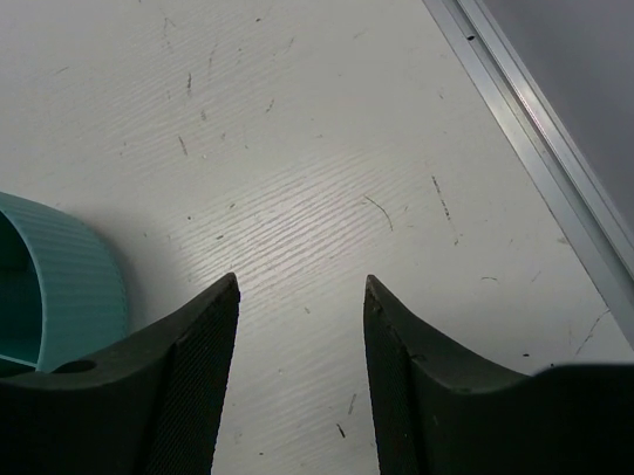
In this image, the depth of the surface at column 293, row 54 is roughly 30.9 centimetres.
In this image, the depth of the surface at column 223, row 156 is roughly 30.6 centimetres.
In this image, the depth of the surface at column 305, row 300 is roughly 28.7 centimetres.
In this image, the depth of the surface at column 157, row 267 is roughly 30.1 centimetres.
In this image, the depth of the surface at column 530, row 272 is roughly 27.3 centimetres.
In this image, the depth of the surface at column 381, row 274 is roughly 28.4 centimetres.
The surface at column 89, row 31 has a depth from the camera of 33.0 centimetres.
The segment joining the surface at column 381, row 274 and the surface at column 89, row 31 has a length of 27.2 centimetres.
